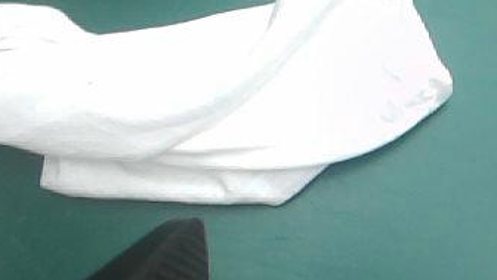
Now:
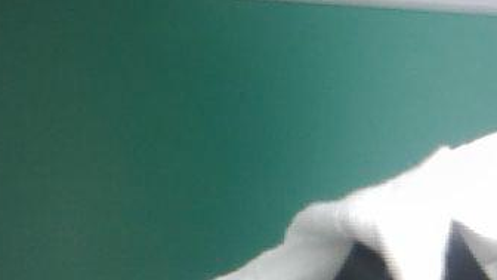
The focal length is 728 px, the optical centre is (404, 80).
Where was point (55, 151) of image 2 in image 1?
out of view
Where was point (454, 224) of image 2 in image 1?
moved
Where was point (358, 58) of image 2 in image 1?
out of view
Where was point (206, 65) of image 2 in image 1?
out of view
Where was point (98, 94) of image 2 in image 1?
out of view
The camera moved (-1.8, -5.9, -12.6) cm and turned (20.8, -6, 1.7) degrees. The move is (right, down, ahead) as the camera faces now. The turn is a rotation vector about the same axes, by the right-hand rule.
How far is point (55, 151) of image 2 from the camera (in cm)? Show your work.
Same point in image 1: out of view, so can't triangulate
Depth ≈ 63.1 cm
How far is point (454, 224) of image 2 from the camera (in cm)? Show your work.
Same point in image 1: it moved, so can't triangulate
Depth ≈ 11.7 cm
